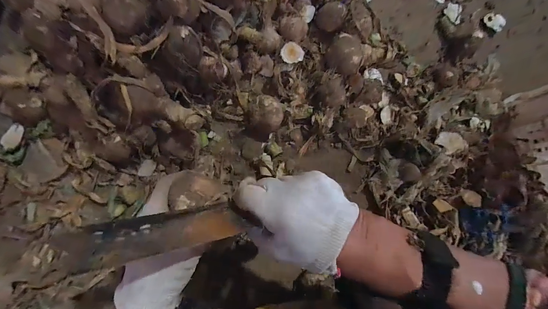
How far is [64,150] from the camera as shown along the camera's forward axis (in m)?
0.399

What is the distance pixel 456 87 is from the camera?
0.462 meters

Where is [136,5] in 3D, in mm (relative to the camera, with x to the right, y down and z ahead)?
(-163, -177, 293)

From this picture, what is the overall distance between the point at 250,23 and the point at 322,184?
0.319 m

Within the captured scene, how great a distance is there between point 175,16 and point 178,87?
0.331 ft

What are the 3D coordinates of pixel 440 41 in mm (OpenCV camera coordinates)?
(329, -224, 487)

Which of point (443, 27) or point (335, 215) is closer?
point (335, 215)

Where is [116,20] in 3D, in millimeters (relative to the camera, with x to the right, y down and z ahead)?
(-185, -157, 290)

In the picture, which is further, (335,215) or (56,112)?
(56,112)

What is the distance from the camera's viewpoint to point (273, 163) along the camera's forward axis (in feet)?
1.447

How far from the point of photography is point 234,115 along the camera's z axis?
17.40 inches

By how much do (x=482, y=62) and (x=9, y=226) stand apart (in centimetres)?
89.5

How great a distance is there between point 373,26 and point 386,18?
0.364 feet

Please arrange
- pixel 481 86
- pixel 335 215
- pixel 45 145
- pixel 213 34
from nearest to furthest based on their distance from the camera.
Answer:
1. pixel 335 215
2. pixel 213 34
3. pixel 45 145
4. pixel 481 86

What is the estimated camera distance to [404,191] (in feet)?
1.421

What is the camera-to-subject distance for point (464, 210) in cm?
41.4

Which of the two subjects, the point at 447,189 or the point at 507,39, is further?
the point at 507,39

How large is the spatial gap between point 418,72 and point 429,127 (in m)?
0.119

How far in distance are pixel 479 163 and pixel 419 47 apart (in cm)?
24.6

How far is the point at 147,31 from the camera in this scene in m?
0.306

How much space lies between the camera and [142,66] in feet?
1.046

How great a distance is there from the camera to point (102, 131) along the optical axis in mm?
365

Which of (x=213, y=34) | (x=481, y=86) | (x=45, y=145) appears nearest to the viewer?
(x=213, y=34)
